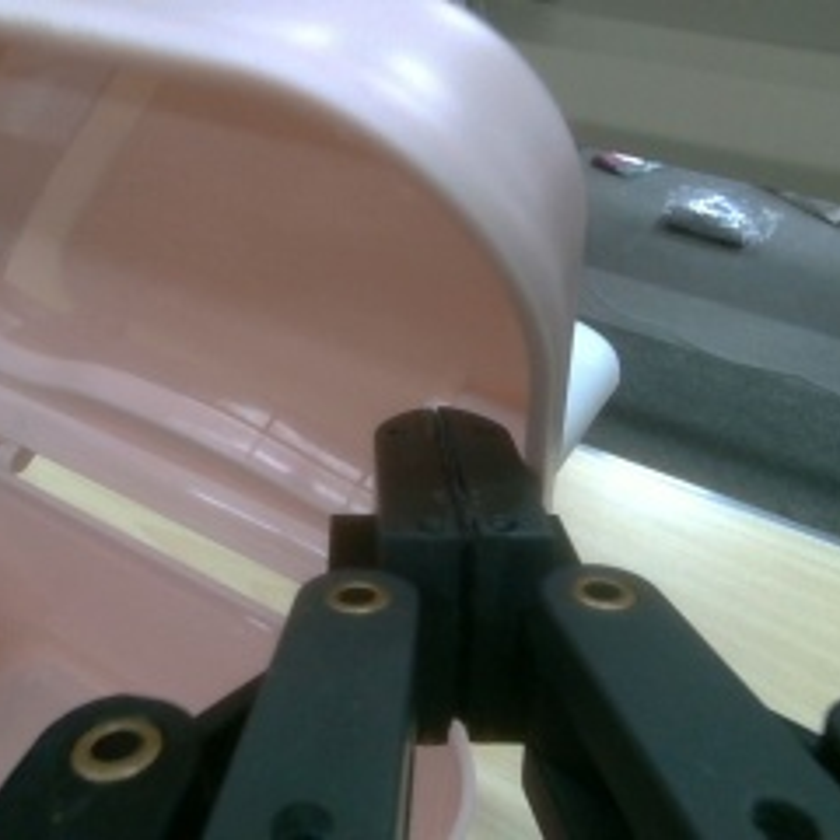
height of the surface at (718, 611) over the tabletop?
0.000 m.
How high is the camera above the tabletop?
0.285 m.
